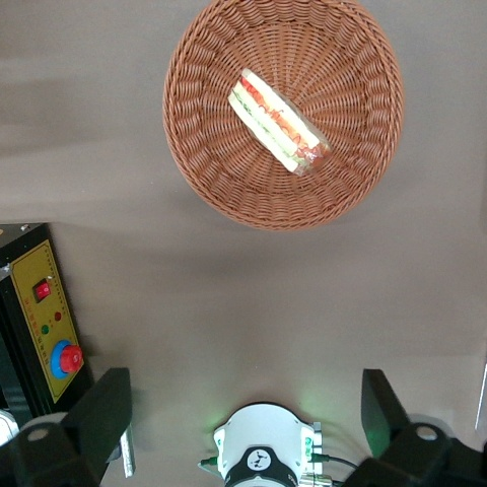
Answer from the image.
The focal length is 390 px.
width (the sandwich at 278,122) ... 6 cm
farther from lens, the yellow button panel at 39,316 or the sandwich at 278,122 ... The yellow button panel
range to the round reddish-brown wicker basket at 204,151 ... 53 cm
